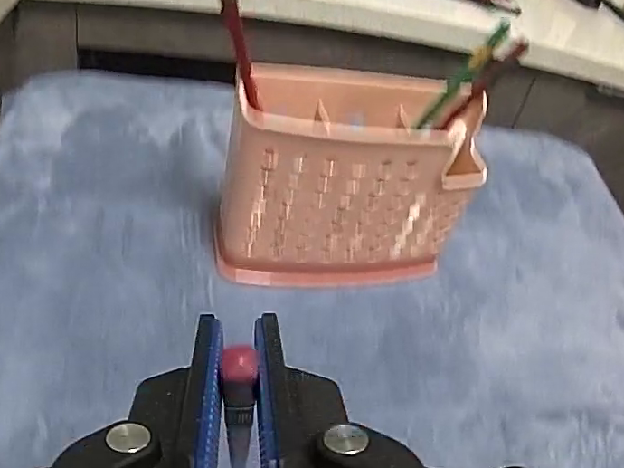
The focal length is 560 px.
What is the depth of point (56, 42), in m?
0.765
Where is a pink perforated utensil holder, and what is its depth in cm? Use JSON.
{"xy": [334, 191], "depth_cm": 36.2}
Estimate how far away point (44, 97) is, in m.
0.550
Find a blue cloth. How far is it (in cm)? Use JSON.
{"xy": [67, 277], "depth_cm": 39.6}
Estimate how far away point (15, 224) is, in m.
0.425
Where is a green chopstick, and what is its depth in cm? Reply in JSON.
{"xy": [479, 61], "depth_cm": 34.1}
